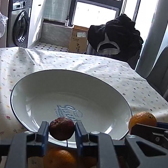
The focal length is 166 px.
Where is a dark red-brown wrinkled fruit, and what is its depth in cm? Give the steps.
Pixel: (61, 128)
Edge pixels: (56, 139), (66, 117)
Size in pixels = sqrt((66 - 56)^2 + (139 - 117)^2) = 24 px
Physical size: about 2.0 cm
Depth = focal length * physical size / size in pixels = 166 * 2.0 / 24 = 13.8 cm
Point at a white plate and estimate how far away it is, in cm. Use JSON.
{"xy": [64, 89], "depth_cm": 33.4}
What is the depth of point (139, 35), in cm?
117.4
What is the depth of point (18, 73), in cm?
38.5
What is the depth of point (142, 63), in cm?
126.2
